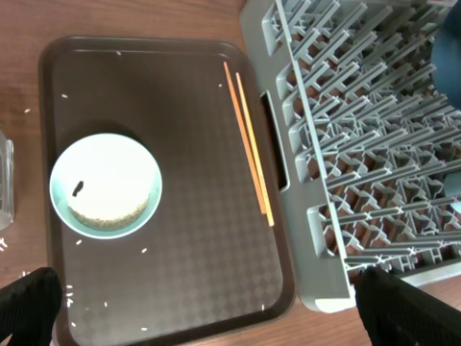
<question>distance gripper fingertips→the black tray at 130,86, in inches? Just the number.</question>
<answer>15</answer>
